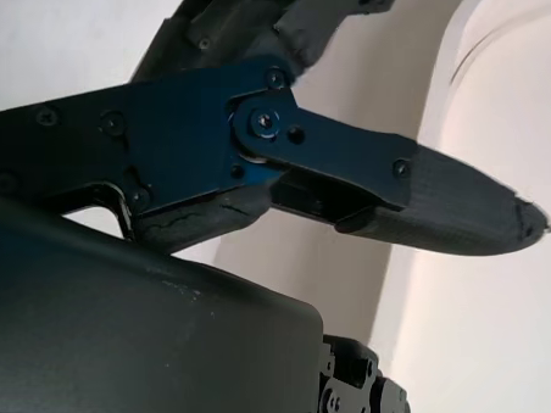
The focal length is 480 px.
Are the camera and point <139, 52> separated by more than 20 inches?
No
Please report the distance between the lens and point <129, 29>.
Close to 14.9 inches.
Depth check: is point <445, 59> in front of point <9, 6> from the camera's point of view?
No
